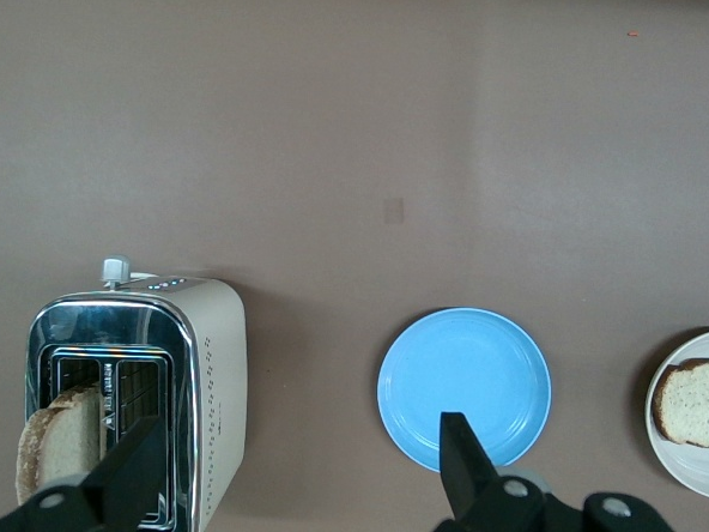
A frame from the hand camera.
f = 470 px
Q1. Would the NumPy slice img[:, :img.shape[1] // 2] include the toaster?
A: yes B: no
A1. A

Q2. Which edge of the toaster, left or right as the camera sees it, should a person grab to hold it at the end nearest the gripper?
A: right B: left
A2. A

